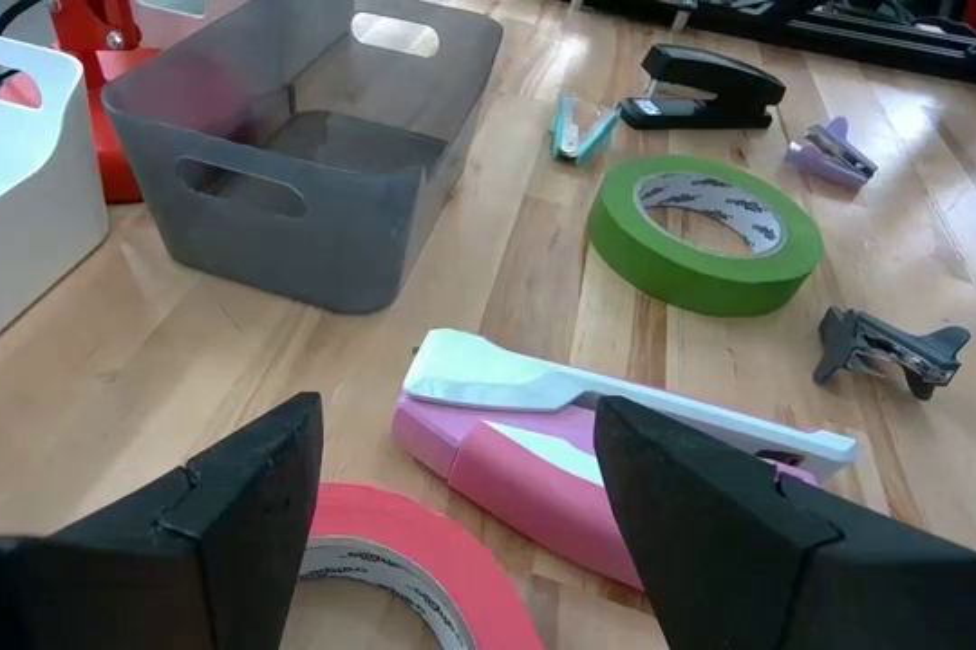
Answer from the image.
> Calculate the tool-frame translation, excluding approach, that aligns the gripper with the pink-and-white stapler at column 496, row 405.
2.0 centimeters to the right, 4.0 centimeters down
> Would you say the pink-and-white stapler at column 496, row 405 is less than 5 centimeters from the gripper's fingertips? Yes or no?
no
